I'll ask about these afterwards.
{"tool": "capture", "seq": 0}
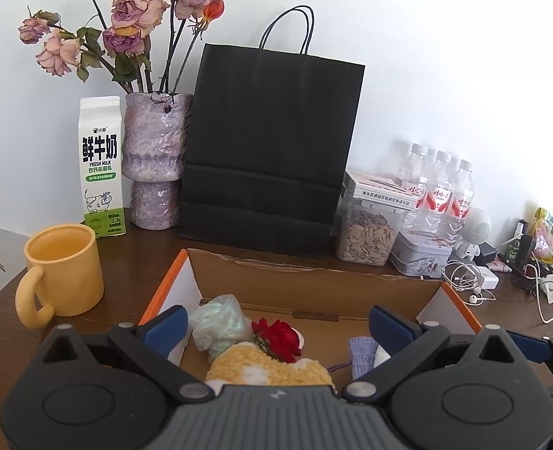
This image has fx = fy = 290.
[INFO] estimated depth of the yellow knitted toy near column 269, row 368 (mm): 188
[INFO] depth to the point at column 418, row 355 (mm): 70
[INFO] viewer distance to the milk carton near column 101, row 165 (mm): 378
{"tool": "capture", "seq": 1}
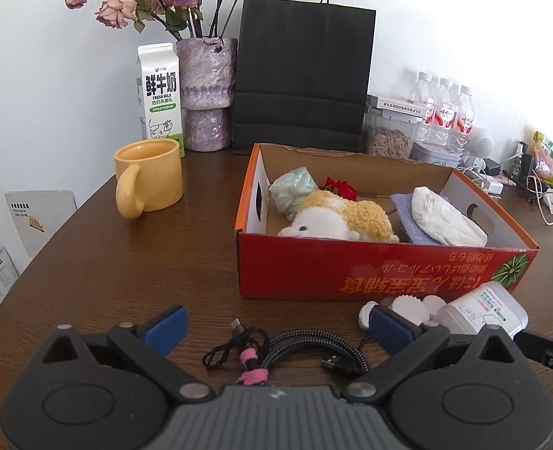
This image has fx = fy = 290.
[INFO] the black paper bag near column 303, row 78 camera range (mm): 485
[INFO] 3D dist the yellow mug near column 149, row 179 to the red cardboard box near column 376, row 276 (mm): 284
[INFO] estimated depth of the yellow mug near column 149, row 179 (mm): 331
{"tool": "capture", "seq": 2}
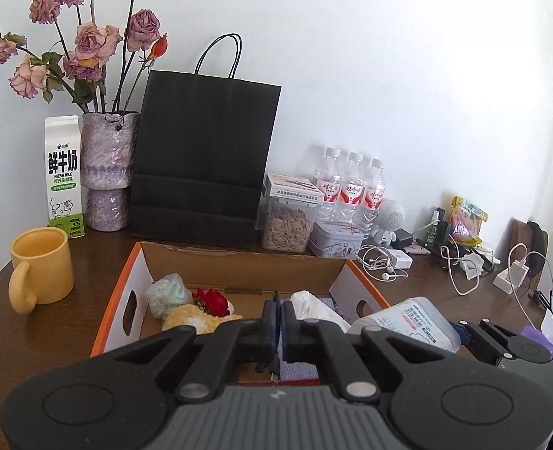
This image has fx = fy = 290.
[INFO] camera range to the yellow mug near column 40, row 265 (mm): 265
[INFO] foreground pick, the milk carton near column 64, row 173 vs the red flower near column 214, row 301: red flower
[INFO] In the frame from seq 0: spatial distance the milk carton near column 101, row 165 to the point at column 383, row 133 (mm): 506
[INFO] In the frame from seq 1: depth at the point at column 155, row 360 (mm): 68
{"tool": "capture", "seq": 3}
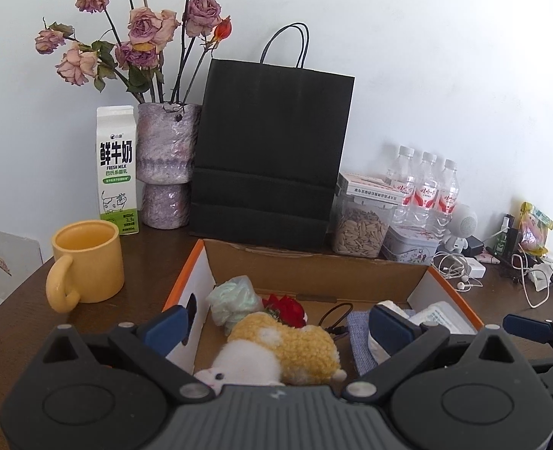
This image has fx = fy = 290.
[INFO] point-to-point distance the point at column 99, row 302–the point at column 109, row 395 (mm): 315
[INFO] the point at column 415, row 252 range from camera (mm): 511
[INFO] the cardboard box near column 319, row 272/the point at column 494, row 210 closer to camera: cardboard box near column 319, row 272
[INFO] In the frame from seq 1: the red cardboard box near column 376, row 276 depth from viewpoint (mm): 225
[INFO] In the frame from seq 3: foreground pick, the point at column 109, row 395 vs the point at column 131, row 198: point at column 109, row 395
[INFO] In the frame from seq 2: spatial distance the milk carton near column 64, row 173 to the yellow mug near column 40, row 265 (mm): 215
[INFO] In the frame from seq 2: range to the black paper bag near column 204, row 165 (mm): 508
